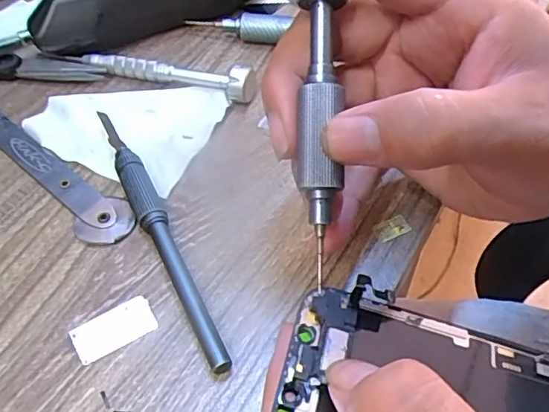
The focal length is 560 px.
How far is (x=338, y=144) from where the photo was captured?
17.7 cm

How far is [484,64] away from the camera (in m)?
0.192

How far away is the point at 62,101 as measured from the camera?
0.300 meters

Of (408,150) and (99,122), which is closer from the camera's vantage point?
(408,150)

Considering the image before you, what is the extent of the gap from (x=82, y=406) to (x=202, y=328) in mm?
51

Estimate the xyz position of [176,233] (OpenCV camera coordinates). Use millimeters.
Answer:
(-44, 12, 251)

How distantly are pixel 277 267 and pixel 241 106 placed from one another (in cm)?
10.1

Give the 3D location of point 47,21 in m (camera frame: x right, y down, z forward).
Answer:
(-0.125, -0.101, 0.308)

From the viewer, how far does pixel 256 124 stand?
291mm

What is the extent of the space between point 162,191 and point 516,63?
159 mm

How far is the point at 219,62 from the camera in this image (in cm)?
32.6

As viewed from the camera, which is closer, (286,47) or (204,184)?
(286,47)

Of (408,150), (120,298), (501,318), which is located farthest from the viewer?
(501,318)

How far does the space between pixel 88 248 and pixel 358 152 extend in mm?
132

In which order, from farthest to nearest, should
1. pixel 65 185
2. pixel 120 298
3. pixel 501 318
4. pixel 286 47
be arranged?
1. pixel 501 318
2. pixel 65 185
3. pixel 120 298
4. pixel 286 47

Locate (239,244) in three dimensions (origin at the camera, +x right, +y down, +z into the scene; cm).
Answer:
(-1.5, 1.7, 24.6)

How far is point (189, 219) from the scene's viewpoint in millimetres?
255

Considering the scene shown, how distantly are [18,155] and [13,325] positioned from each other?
9.6cm

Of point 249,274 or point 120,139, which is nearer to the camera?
point 249,274

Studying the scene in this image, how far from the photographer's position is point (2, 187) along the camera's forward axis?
0.881ft

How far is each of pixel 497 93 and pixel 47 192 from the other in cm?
20.0

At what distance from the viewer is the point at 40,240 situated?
0.248 m

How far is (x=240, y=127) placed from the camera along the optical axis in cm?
29.1
